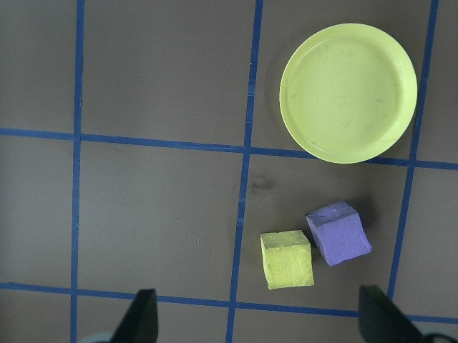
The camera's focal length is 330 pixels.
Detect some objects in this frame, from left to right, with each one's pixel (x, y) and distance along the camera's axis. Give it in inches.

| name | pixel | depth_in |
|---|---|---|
| yellow cube | [286, 256] | 17.1 |
| purple cube | [337, 230] | 16.8 |
| yellow plate | [348, 93] | 18.1 |

